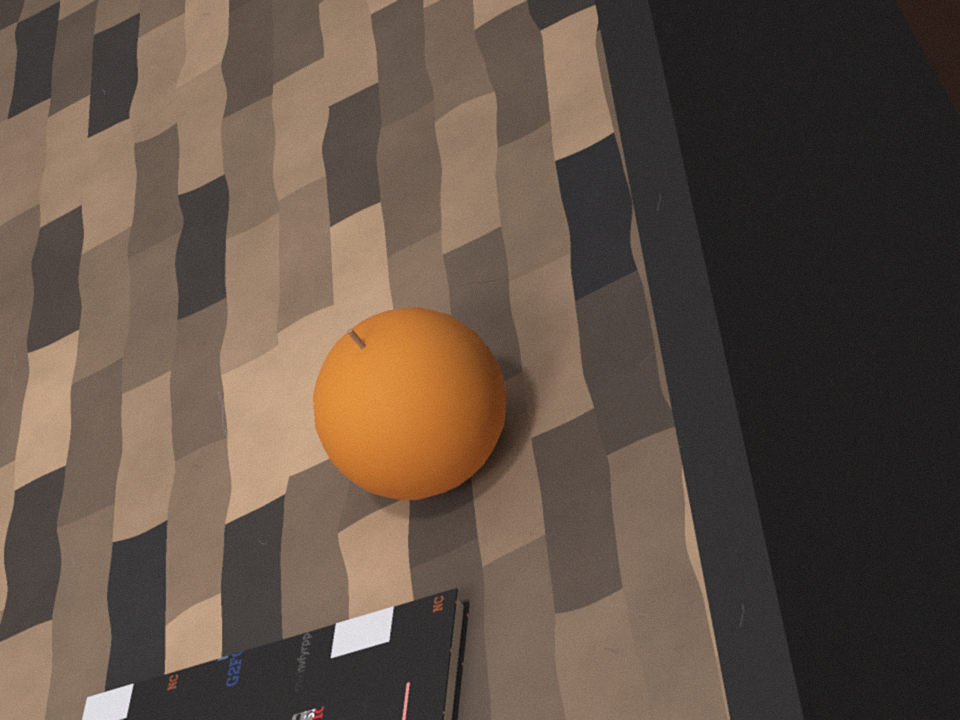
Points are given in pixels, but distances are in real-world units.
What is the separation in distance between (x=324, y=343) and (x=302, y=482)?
8.4 centimetres

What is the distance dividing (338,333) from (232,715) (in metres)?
0.216

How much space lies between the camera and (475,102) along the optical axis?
4.038 feet

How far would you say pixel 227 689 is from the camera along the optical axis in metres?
1.028

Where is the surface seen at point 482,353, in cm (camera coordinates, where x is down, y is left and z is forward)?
(-0.3, -0.1, 102.9)

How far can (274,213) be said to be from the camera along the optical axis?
125.7cm

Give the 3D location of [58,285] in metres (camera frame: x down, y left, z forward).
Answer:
(-0.038, 0.216, 1.317)

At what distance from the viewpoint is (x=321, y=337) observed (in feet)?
3.838

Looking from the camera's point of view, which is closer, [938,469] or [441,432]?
[441,432]

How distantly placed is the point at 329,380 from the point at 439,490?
2.46 inches

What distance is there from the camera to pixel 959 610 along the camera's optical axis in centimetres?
97.2

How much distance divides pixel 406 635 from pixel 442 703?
0.043m

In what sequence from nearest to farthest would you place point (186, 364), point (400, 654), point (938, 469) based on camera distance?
point (400, 654) → point (938, 469) → point (186, 364)

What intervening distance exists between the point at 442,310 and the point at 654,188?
29.3 cm

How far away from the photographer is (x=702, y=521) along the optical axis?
74.2 cm

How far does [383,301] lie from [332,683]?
225 mm

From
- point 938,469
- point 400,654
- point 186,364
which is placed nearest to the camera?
point 400,654

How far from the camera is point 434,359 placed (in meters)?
1.012

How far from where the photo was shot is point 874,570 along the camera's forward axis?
2.797ft

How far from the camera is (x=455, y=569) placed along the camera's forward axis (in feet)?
3.350

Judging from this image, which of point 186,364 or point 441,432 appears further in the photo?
point 186,364

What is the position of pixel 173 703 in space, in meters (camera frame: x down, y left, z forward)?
(0.139, 0.124, 1.039)
